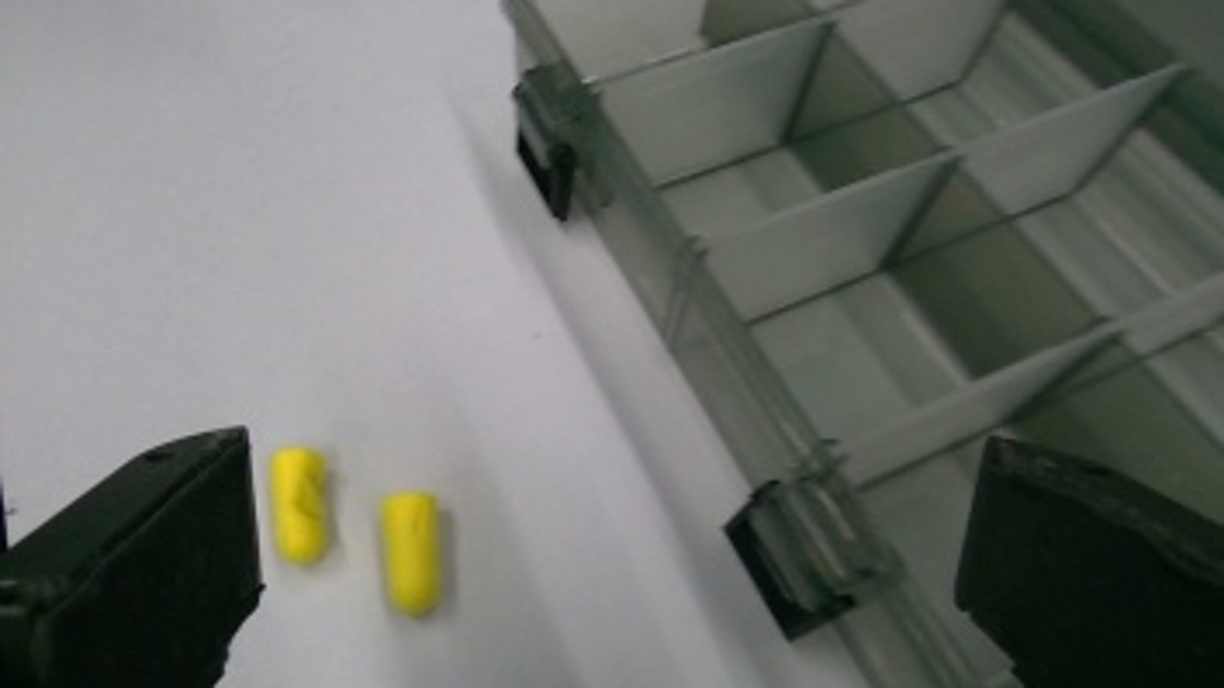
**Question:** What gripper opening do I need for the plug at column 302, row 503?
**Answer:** 1.1 cm

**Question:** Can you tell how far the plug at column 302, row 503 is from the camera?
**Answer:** 16.1 cm

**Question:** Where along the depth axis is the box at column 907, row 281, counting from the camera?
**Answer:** 18.6 cm

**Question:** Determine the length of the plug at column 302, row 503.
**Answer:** 2.5 cm

